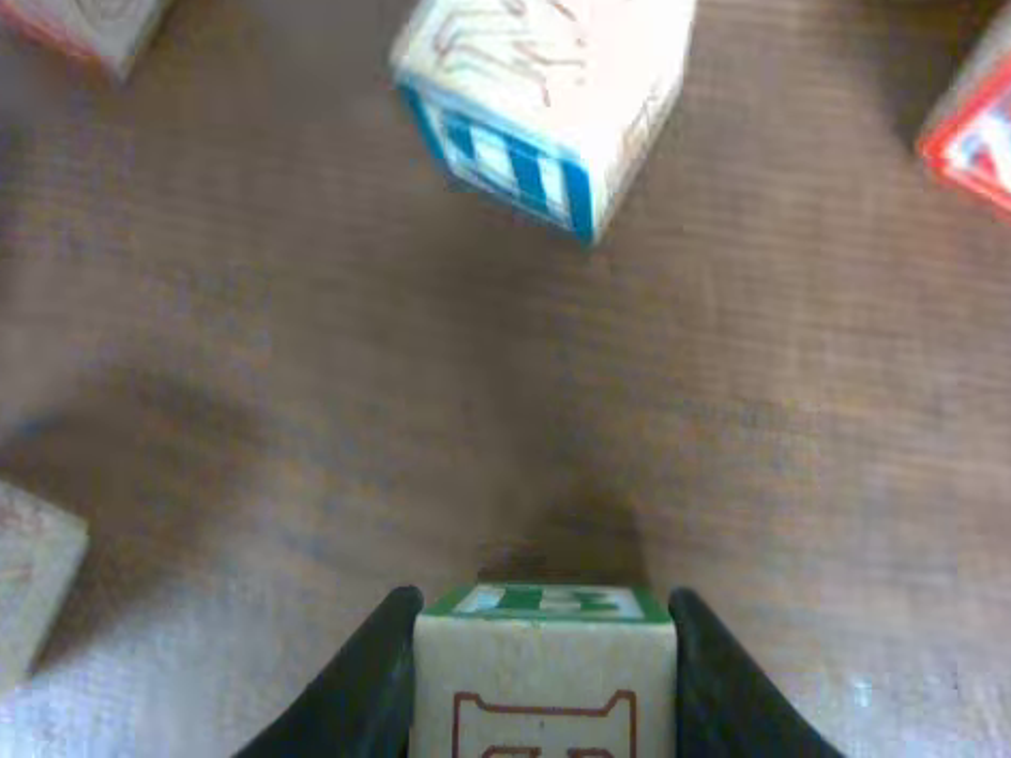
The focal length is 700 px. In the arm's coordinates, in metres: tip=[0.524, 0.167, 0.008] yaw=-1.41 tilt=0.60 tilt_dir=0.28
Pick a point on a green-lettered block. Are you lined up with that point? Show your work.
Green-lettered block: pixel (547, 694)
Where the gripper would land if lowered vertically: (538, 625)
Gap right in the picture ≈ 0.002 m
Gap up in the picture ≈ -0.003 m
Picture right, in the arm's axes = (cos(yaw), sin(yaw)) = (cos(-1.41), sin(-1.41)) = (0.160, -0.987)
Picture up, in the arm's axes = (-sin(yaw), cos(yaw)) = (0.987, 0.160)
Move = gap right × picture right + gap up × picture up = 0.002 × (0.160, -0.987) + (-0.003) × (0.987, 0.160) = (-0.003, -0.002) m
New position = tip + move = (0.524, 0.167) + (-0.003, -0.002) = (0.521, 0.165) m
Length of the move = √((-0.003)² + (-0.002)²) = 0.004 m
Lined up (within 0.02 m)? 0.004 < 0.02, so yes
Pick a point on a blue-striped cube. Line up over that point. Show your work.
Blue-striped cube: pixel (547, 95)
Where the gripper would land if lowered vertically: (538, 625)
Gap right in the picture ≈ 0.002 m
Gap up in the picture ≈ 0.067 m
Picture right, in the arm's axes = (cos(yaw), sin(yaw)) = (cos(-1.41), sin(-1.41)) = (0.160, -0.987)
Picture up, in the arm's axes = (-sin(yaw), cos(yaw)) = (0.987, 0.160)
Move = gap right × picture right + gap up × picture up = 0.002 × (0.160, -0.987) + 0.067 × (0.987, 0.160) = (0.066, 0.009) m
New position = tip + move = (0.524, 0.167) + (0.066, 0.009) = (0.590, 0.176) m
Length of the move = √(0.066² + 0.009²) = 0.067 m
Lined up before the move (within 0.02 m)? 0.067 ≥ 0.02, so no
